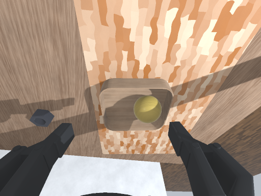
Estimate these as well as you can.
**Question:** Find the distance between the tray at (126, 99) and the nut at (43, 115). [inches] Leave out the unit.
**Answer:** 7.5

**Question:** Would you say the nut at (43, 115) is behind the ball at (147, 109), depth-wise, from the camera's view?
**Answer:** Yes

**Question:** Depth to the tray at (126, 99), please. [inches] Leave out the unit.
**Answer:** 10.2

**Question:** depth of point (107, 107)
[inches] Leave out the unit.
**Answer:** 10.8

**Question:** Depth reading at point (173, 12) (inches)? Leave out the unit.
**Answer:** 6.5

